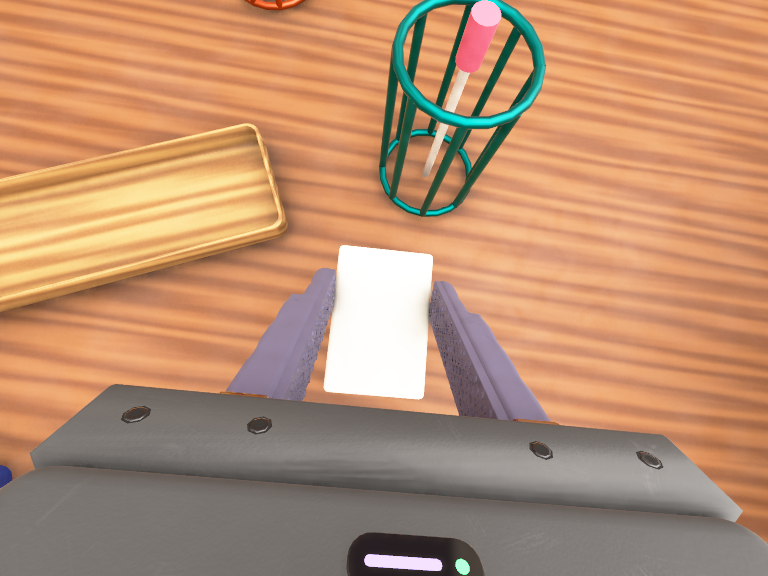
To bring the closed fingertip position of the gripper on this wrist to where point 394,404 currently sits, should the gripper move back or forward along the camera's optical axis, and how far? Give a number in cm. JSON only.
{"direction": "forward", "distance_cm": 5.1}

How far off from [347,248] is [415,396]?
0.323 feet

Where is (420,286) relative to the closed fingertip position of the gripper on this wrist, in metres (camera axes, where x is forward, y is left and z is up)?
(0.002, -0.023, 0.004)

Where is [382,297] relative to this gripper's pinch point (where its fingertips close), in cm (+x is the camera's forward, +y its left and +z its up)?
(0.0, 0.0, -0.3)

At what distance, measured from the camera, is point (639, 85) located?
32.6 centimetres

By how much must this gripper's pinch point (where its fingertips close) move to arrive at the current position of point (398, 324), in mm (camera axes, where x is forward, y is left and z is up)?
(-2, -9, -19)

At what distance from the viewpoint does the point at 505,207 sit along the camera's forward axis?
29.5 centimetres

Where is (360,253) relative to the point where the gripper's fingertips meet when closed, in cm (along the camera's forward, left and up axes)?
(0.3, 1.4, 2.5)

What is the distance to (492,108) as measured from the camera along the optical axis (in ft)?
1.019

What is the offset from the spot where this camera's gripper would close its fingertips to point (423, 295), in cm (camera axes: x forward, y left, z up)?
(0.2, -2.5, -0.2)

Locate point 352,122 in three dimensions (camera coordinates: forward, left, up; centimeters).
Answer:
(29.8, 2.8, 14.6)

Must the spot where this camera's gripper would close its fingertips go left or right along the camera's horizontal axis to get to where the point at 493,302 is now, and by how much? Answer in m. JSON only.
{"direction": "right", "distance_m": 0.091}

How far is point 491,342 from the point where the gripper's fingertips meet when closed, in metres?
0.085

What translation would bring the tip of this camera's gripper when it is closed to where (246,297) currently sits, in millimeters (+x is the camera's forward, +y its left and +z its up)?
(57, 108, -4)

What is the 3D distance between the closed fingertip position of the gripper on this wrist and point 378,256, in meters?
0.023

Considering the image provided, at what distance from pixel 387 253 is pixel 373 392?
8.5cm

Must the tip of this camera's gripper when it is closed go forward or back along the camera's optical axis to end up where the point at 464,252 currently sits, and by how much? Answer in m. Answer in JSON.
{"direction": "forward", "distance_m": 0.077}

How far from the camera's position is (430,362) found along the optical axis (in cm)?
26.7

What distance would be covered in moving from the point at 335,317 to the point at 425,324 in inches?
2.16

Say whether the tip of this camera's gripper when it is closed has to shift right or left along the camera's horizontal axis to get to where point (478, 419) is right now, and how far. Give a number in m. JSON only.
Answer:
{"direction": "right", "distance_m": 0.022}
